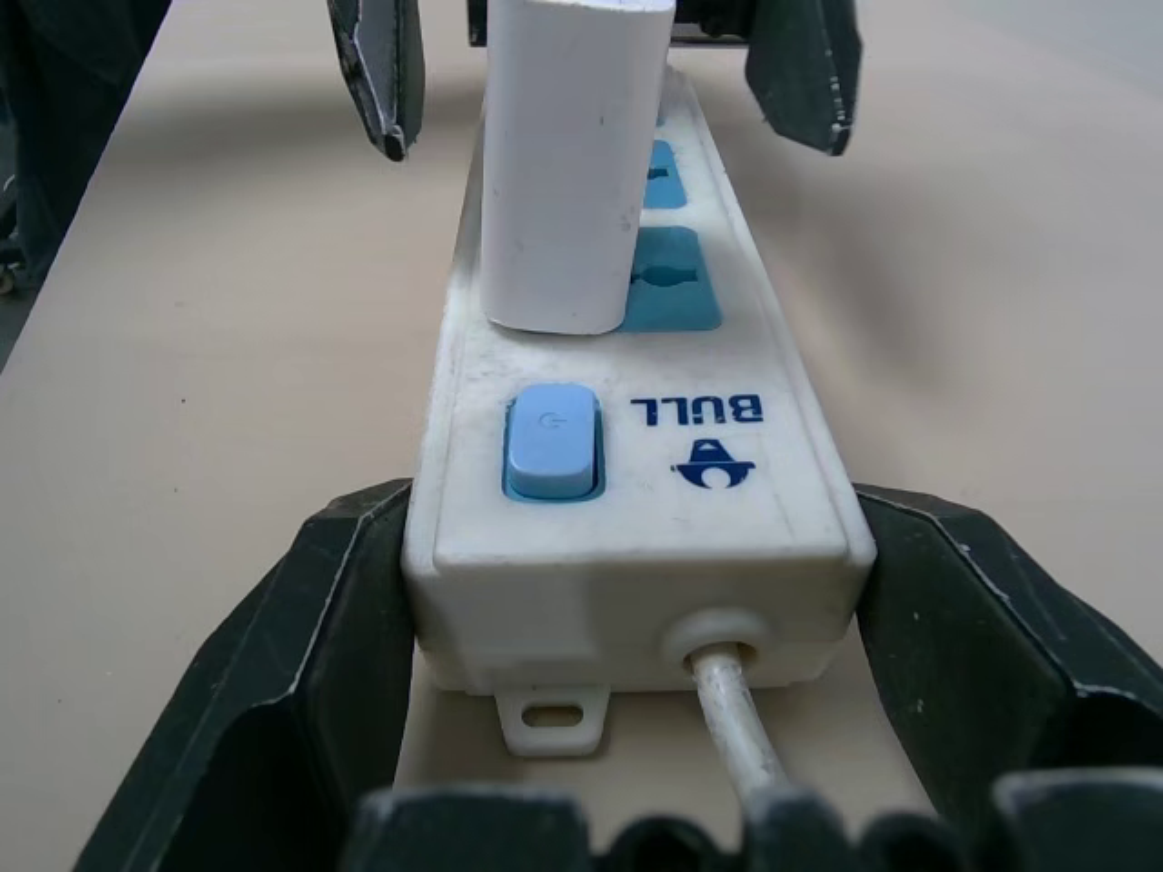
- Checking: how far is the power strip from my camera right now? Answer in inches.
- 3.2 in
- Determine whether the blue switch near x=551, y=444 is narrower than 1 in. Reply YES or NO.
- YES
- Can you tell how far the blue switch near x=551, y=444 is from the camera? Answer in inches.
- 3.4 in
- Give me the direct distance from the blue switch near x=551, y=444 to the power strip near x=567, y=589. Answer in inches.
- 0.7 in
